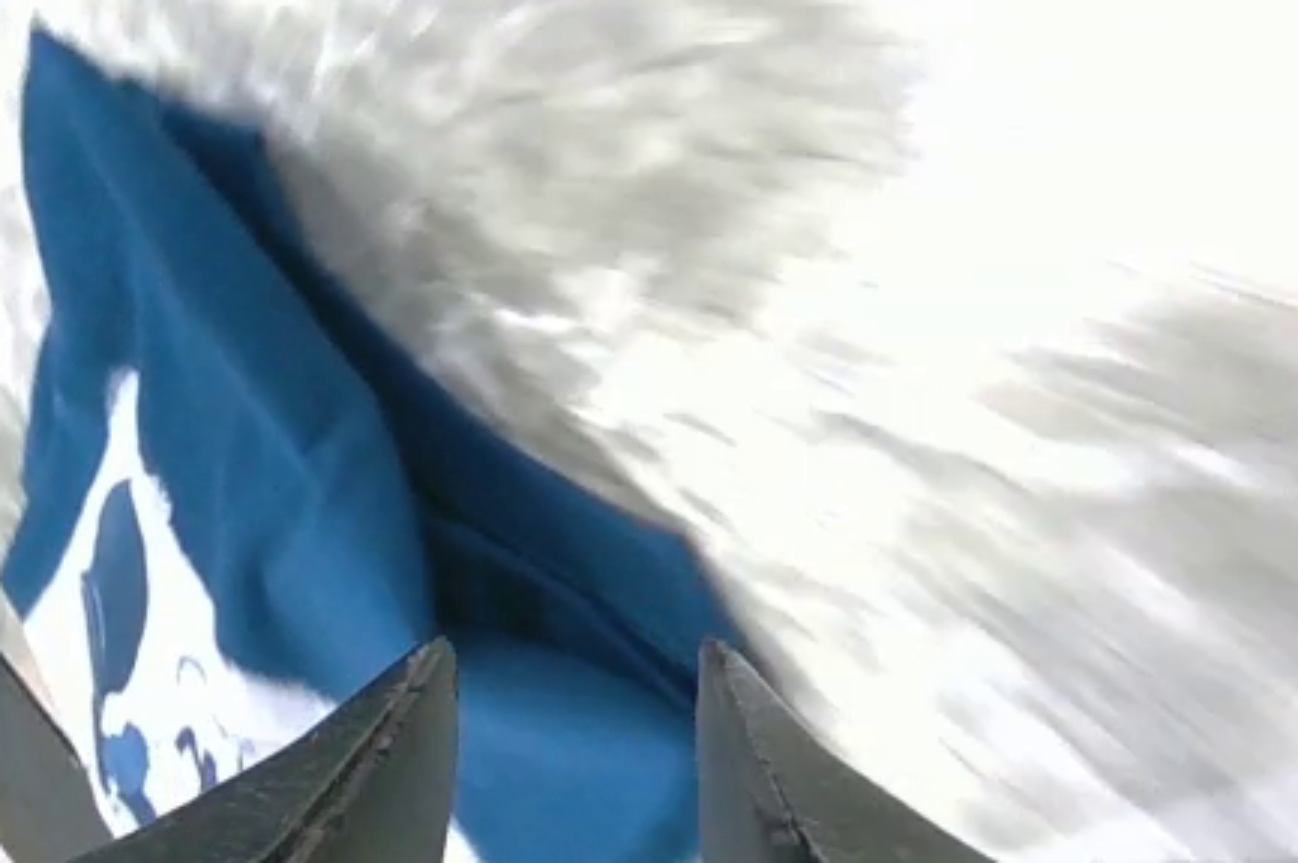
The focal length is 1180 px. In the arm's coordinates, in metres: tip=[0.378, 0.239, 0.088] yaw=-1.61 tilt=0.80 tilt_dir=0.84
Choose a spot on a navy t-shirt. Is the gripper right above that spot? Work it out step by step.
Navy t-shirt: at (325, 504)
Going straight down, the gripper lands at: (857, 500)
Gap right in the picture ≈ -0.087 m
Gap up in the picture ≈ -0.007 m
Picture right, in the arm's axes = (cos(yaw), sin(yaw)) = (cos(-1.61), sin(-1.61)) = (-0.039, -0.999)
Picture up, in the arm's axes = (-sin(yaw), cos(yaw)) = (0.999, -0.039)
Move = gap right · picture right + gap up · picture up = -0.087 · (-0.039, -0.999) + (-0.007) · (0.999, -0.039) = (-0.004, 0.087) m
Target = tip + move = (0.378, 0.239) + (-0.004, 0.087) = (0.374, 0.326) m
Distance to move = √((-0.004)² + 0.087²) = 0.087 m
Lined up (within 0.02 m)? 0.087 ≥ 0.02, so no
